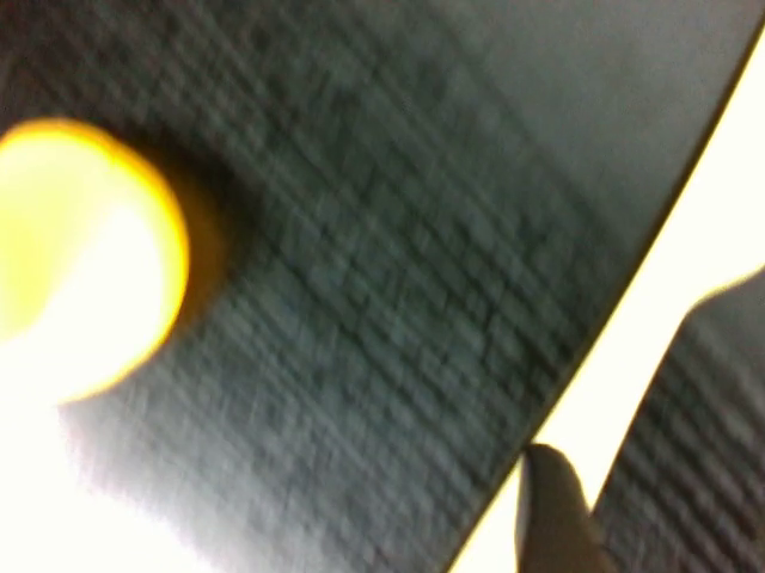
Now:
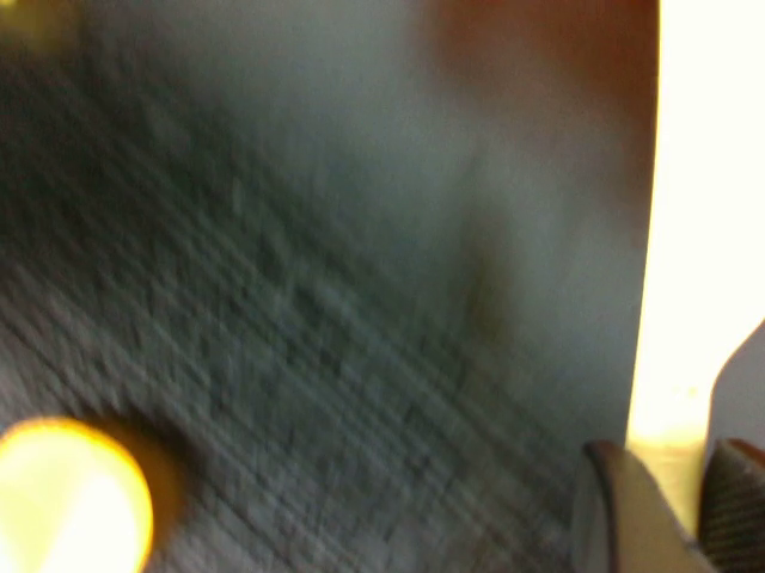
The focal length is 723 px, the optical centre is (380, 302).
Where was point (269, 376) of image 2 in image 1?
[347, 97]
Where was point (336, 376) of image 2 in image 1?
[438, 106]
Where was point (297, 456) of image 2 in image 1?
[378, 209]
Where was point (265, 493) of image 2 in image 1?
[333, 253]
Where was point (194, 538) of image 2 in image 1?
[239, 298]
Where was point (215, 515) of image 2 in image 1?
[267, 271]
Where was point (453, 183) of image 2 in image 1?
out of view
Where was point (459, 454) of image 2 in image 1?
[591, 227]
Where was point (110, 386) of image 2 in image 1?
[137, 91]
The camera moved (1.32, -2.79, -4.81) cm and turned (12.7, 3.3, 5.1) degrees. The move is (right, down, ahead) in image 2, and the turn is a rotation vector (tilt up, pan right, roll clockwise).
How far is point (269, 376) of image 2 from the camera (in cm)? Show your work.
Match in image 1: (347, 97)
Lens distortion: small
Corrected for the turn = (347, 97) rotated by (-12.7, -3.3, -5.1) degrees = (296, 267)
Parallax in y = 267 - 376 = -109 px
Pixels from centre = 267 - 302 = -35 px
Depth = (focal length * move down - pixels from centre * move ahead) / parallax = (723 * (-2.79) - (-35) * (-4.81)) / (-109) = (-2017.17 - 168.35) / (-109) = -2185.52 / (-109) = 20.1 cm
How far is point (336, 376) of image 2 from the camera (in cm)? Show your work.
Match in image 1: (438, 106)
Lens distortion: small
Corrected for the turn = (438, 106) rotated by (-12.7, -3.3, -5.1) degrees = (385, 269)
Parallax in y = 269 - 376 = -107 px
Pixels from centre = 269 - 302 = -33 px
Depth = (focal length * move down - pixels from centre * move ahead) / parallax = (723 * (-2.79) - (-33) * (-4.81)) / (-107) = (-2017.17 - 158.73) / (-107) = -2175.9 / (-107) = 20.3 cm
